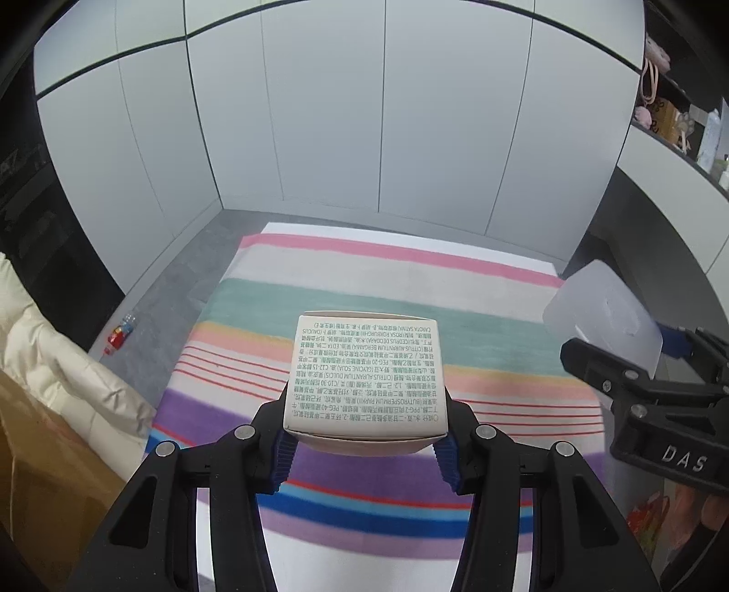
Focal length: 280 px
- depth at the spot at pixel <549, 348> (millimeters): 326
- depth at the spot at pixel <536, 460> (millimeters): 62
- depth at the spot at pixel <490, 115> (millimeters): 710
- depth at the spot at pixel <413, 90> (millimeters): 725
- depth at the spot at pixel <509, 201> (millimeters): 934
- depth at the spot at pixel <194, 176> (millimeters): 1098
